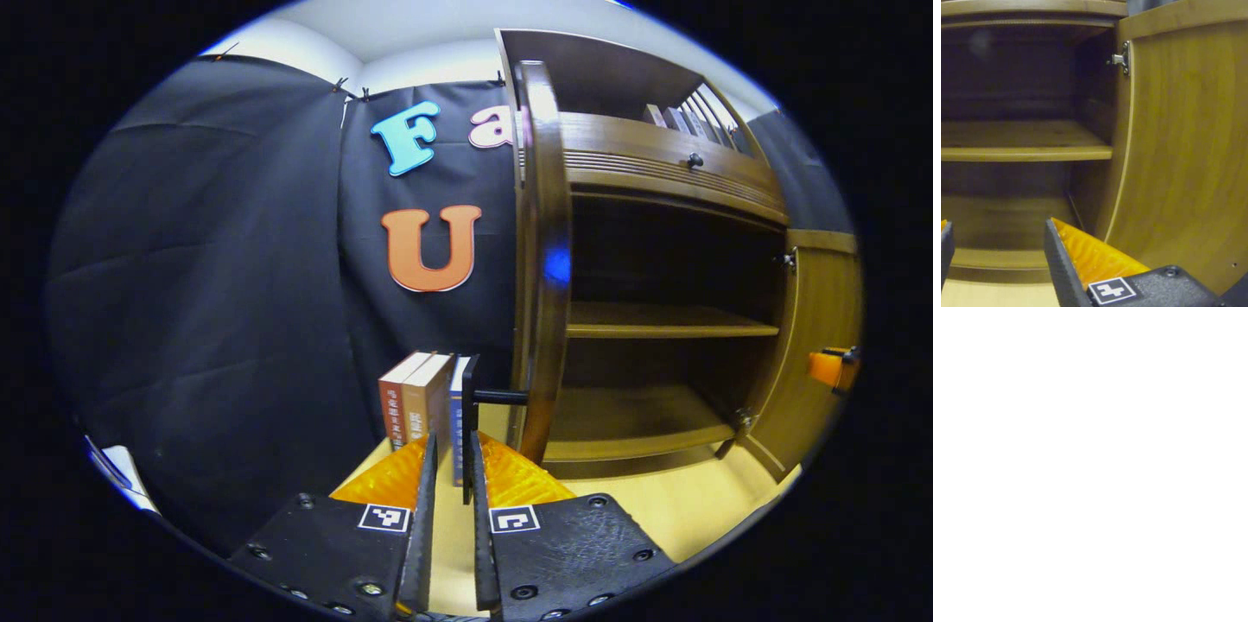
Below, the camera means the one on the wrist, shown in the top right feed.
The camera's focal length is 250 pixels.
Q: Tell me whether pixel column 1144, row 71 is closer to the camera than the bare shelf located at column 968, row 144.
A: Yes.
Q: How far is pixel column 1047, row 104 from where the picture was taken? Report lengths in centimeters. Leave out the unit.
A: 62.3
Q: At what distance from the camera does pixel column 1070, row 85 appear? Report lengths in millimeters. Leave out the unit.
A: 625
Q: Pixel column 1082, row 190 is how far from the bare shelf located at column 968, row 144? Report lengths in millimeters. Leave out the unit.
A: 326
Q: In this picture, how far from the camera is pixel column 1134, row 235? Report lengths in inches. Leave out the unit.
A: 13.8
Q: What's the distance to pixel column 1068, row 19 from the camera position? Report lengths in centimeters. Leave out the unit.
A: 29.0
